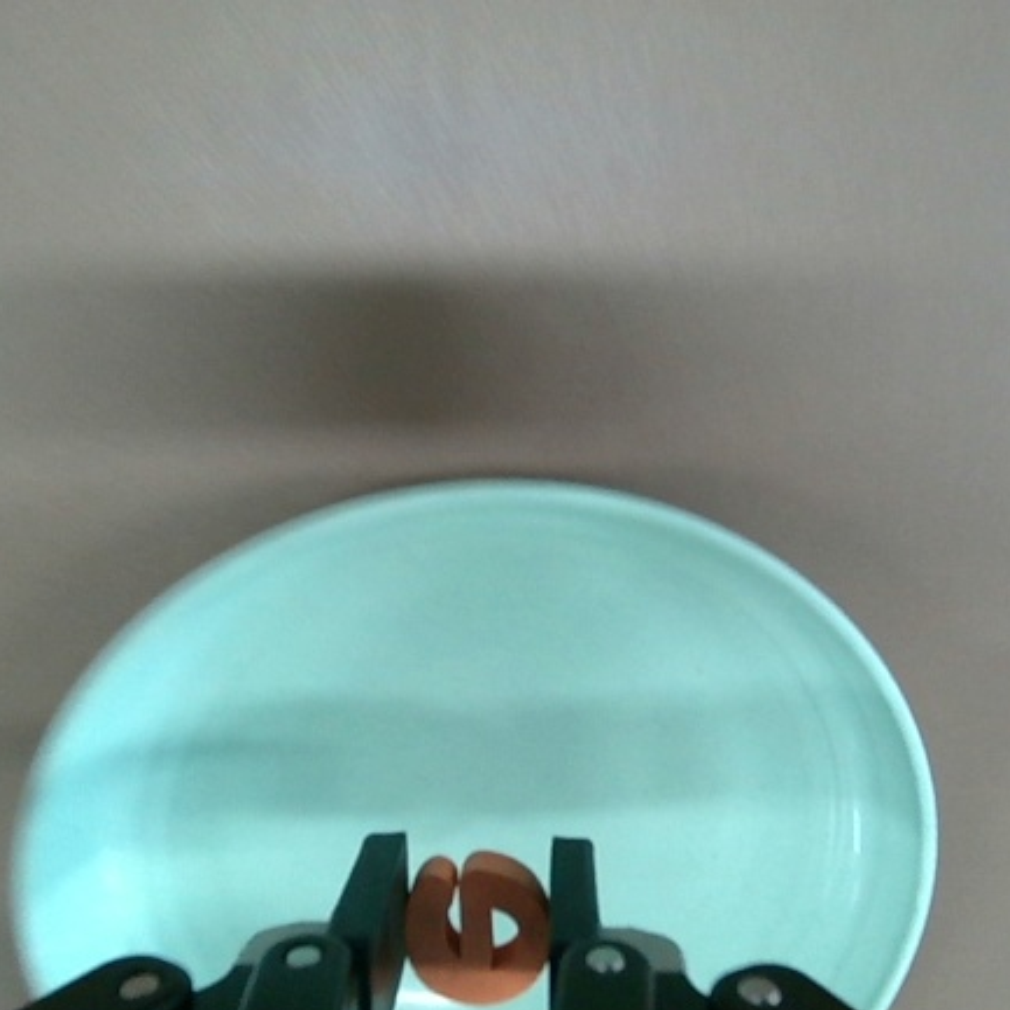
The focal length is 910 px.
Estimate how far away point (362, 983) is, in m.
0.12
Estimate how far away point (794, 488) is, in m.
0.20
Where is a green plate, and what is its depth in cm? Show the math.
Location: (507, 665)
Endpoints: (51, 729), (925, 756)
Size in the image = sqrt((925 - 51)^2 + (756 - 729)^2) = 874 px
True size ≈ 17.9 cm
Distance = focal length * true size / size in the image = 910 * 17.9 / 874 = 18.6 cm
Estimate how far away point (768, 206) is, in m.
0.18
